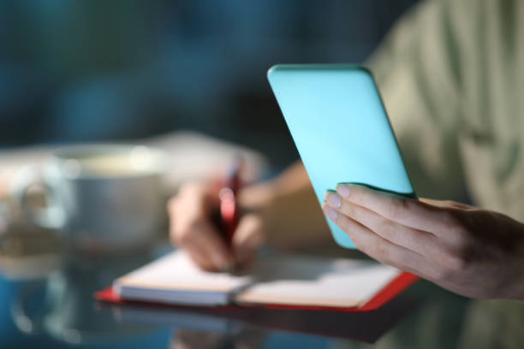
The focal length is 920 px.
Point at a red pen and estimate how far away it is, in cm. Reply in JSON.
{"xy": [230, 199], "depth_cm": 84.2}
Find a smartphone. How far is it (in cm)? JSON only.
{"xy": [339, 129], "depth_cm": 62.2}
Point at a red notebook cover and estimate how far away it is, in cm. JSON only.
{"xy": [369, 305], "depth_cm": 71.9}
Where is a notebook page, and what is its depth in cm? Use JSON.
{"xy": [316, 281], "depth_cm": 76.8}
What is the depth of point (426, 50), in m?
1.031
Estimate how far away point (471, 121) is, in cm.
98.0
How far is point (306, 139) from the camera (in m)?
0.642
